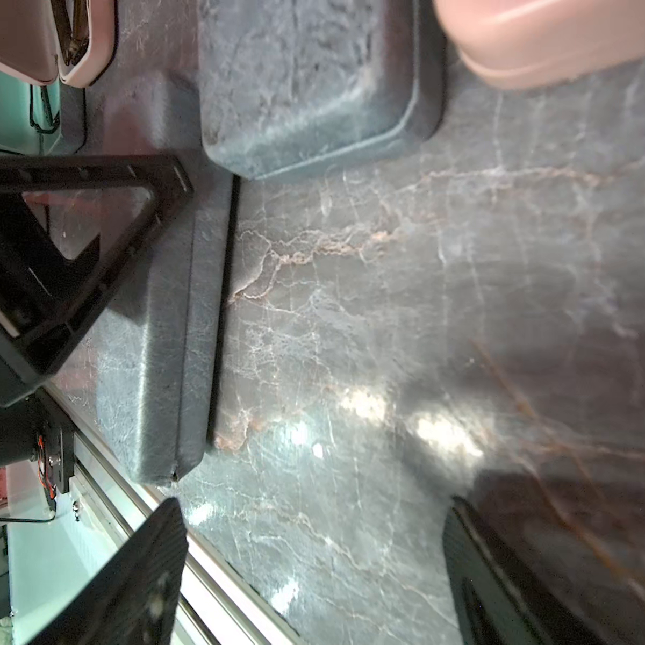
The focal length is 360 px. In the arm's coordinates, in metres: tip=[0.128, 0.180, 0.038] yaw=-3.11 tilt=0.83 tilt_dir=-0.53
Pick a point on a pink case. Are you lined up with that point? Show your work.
Pink case: at (527, 43)
Spot straight below the gripper: (378, 479)
Gap right in the image: about 0.044 m
Gap up in the image: about 0.098 m
Image right, in the arm's axes = (cos(yaw), sin(yaw)) = (cos(-3.11), sin(-3.11)) = (-1.000, -0.032)
Image up, in the arm's axes = (-sin(yaw), cos(yaw)) = (0.032, -1.000)
Move = gap right * image right + gap up * image up = 0.044 * (-1.000, -0.032) + 0.098 * (0.032, -1.000) = (-0.041, -0.099) m
Target = tip + move = (0.128, 0.180) + (-0.041, -0.099) = (0.087, 0.081) m
Distance to move = sqrt((-0.041)^2 + (-0.099)^2) = 0.107 m
Lined up (within 0.02 m)? 0.107 >= 0.02, so no
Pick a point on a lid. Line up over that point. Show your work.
Lid: at (4, 32)
Spot straight below the gripper: (378, 479)
Gap right in the image: about -0.254 m
Gap up in the image: about 0.214 m
Image right, in the arm's axes = (cos(yaw), sin(yaw)) = (cos(-3.11), sin(-3.11)) = (-1.000, -0.032)
Image up, in the arm's axes = (-sin(yaw), cos(yaw)) = (0.032, -1.000)
Move = gap right * image right + gap up * image up = -0.254 * (-1.000, -0.032) + 0.214 * (0.032, -1.000) = (0.261, -0.206) m
Target = tip + move = (0.128, 0.180) + (0.261, -0.206) = (0.389, -0.026) m
Distance to move = sqrt(0.261^2 + (-0.206)^2) = 0.333 m
Lined up before moving (within 0.02 m)? 0.333 >= 0.02, so no
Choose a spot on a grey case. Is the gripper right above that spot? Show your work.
Grey case: at (319, 74)
Spot straight below the gripper: (378, 479)
Gap right in the image: about 0.003 m
Gap up in the image: about 0.104 m
Image right, in the arm's axes = (cos(yaw), sin(yaw)) = (cos(-3.11), sin(-3.11)) = (-1.000, -0.032)
Image up, in the arm's axes = (-sin(yaw), cos(yaw)) = (0.032, -1.000)
Move = gap right * image right + gap up * image up = 0.003 * (-1.000, -0.032) + 0.104 * (0.032, -1.000) = (0.000, -0.104) m
Target = tip + move = (0.128, 0.180) + (0.000, -0.104) = (0.128, 0.076) m
Distance to move = sqrt(0.000^2 + (-0.104)^2) = 0.104 m
Lined up (within 0.02 m)? 0.104 >= 0.02, so no
